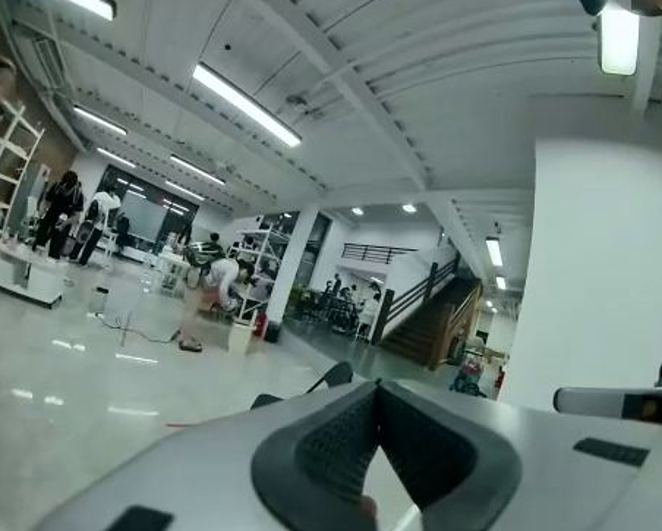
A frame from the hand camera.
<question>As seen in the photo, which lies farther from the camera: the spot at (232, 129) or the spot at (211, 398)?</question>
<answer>the spot at (232, 129)</answer>
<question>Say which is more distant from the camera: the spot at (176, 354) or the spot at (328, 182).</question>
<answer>the spot at (328, 182)</answer>
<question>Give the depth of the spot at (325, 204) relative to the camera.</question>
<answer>13.0 ft</answer>
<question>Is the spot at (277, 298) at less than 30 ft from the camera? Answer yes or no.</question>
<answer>yes</answer>
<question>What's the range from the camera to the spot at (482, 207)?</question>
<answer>8.3 ft</answer>
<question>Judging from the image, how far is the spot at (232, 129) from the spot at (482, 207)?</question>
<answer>11.8 ft</answer>
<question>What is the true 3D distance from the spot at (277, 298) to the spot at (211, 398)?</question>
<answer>8.0 ft</answer>
